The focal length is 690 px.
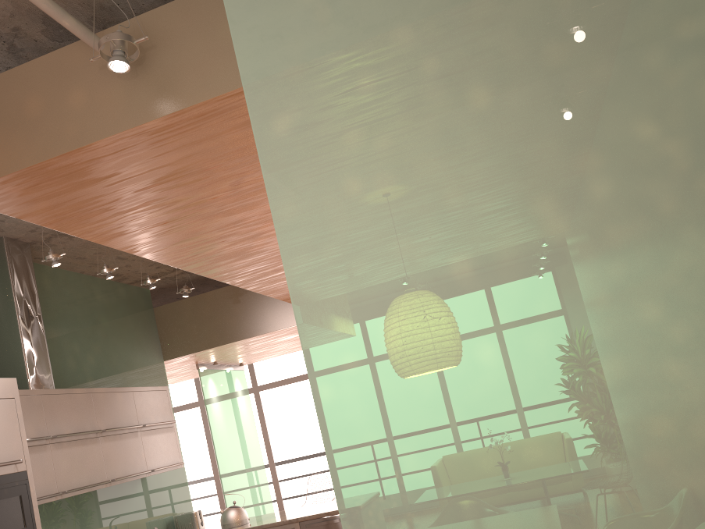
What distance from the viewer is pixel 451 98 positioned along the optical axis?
1119mm

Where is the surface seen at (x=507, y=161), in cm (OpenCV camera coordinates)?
(24, -16, 108)

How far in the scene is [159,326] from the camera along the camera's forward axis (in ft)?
23.2

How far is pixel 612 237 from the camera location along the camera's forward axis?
1025 millimetres

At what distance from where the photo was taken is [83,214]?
316 cm

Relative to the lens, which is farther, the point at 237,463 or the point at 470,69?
the point at 237,463

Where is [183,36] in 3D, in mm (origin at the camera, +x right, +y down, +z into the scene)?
(-595, -801, 2499)

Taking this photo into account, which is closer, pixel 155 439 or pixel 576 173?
pixel 576 173

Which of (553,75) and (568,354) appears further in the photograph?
(553,75)

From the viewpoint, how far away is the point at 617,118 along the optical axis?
1.05m

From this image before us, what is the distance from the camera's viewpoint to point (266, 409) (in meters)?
11.3

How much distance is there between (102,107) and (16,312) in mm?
2723

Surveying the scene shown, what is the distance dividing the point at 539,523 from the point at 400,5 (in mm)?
840

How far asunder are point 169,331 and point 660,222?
6.51 meters

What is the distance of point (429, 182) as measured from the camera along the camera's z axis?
1.11 m

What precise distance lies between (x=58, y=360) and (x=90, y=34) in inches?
141

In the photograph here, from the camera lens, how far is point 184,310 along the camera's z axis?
7038 millimetres

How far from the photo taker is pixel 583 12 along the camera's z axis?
3.57ft

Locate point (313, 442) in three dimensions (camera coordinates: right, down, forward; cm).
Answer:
(-63, 288, 1097)

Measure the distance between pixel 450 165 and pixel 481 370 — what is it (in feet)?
1.06

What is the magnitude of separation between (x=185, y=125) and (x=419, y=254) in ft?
5.64

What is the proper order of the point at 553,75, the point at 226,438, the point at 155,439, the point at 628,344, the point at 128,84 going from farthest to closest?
the point at 226,438
the point at 155,439
the point at 128,84
the point at 553,75
the point at 628,344

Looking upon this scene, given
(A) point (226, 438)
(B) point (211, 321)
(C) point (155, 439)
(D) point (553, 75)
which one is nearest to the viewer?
(D) point (553, 75)
